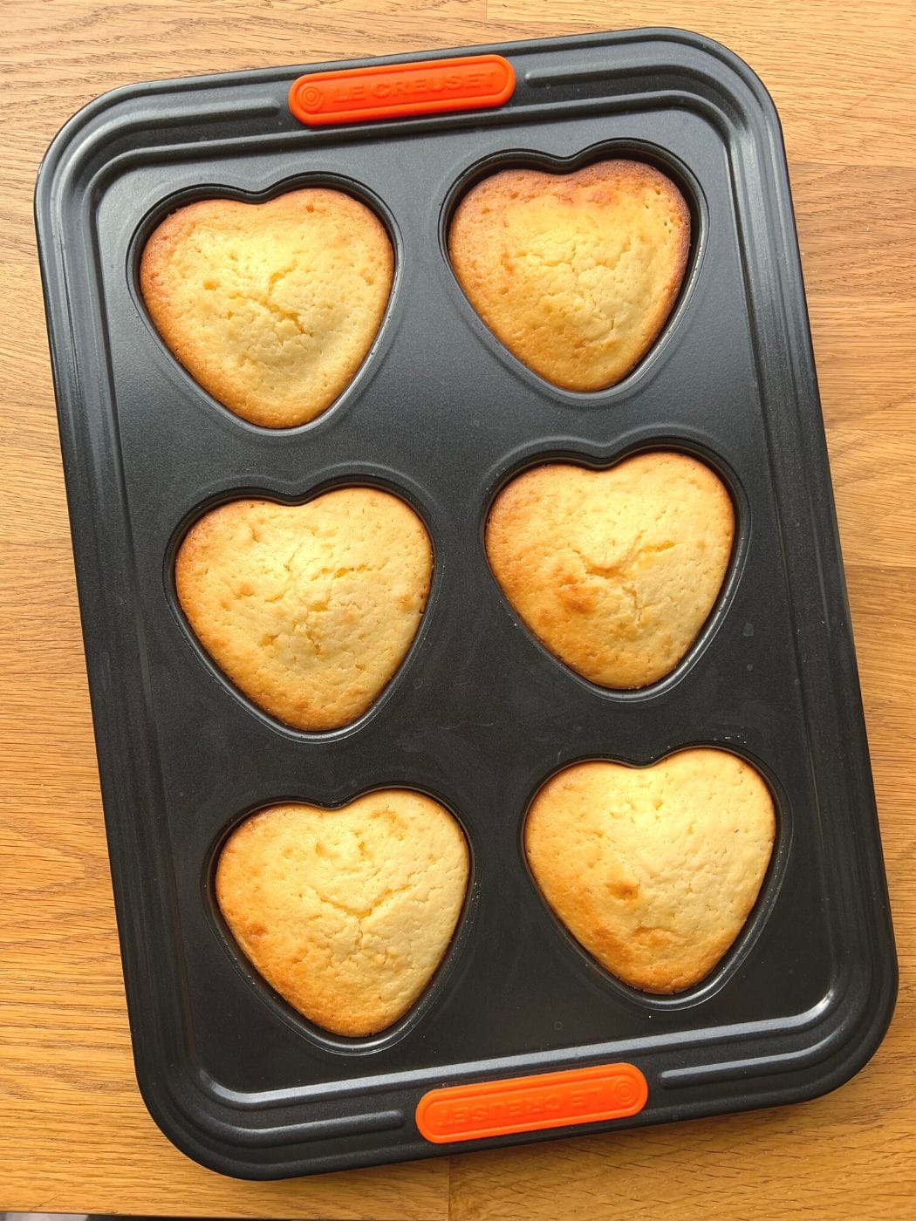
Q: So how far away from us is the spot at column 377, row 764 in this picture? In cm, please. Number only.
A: 40.0
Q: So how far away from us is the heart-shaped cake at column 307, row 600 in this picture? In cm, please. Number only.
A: 39.6
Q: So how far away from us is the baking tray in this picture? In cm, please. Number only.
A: 40.1
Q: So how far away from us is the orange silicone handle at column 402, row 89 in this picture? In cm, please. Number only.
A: 39.2
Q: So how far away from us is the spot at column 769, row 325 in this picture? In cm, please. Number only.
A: 39.8
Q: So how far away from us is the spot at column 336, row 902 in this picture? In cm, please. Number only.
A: 40.0
